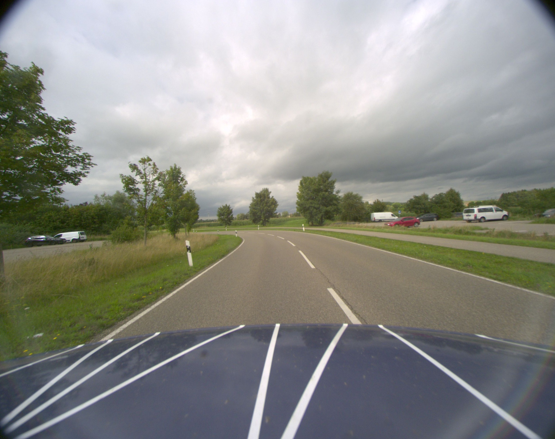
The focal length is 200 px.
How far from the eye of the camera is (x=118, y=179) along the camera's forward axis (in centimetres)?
1307

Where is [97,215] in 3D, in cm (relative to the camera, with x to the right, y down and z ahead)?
(-3691, -79, 4139)

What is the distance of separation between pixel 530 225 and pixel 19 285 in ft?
112

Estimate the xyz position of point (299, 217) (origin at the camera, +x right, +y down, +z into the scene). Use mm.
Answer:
(8392, -767, 73966)

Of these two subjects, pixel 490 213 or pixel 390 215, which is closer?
pixel 490 213

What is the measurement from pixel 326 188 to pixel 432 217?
19533 millimetres

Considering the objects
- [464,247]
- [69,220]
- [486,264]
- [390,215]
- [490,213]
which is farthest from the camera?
[390,215]

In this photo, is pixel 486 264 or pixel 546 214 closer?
pixel 486 264

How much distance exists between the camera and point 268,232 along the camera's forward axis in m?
33.3

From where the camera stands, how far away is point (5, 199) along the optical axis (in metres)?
5.55

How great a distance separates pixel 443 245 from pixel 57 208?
60.3ft

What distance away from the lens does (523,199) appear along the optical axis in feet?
148

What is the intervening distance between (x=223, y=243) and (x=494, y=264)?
18845 mm

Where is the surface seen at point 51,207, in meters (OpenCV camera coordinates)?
(-8.36, -0.43, 7.46)

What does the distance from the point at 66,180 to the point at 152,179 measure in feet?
25.4

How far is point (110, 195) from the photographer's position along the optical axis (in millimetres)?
47747

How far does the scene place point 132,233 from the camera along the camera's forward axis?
21900 mm

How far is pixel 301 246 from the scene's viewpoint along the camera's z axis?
41.6 ft

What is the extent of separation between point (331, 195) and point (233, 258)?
106ft

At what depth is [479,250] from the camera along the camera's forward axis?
936 centimetres

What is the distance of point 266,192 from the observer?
58137mm

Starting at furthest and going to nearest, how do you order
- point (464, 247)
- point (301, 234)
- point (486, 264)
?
point (301, 234) > point (464, 247) > point (486, 264)

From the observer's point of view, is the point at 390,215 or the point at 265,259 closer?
the point at 265,259
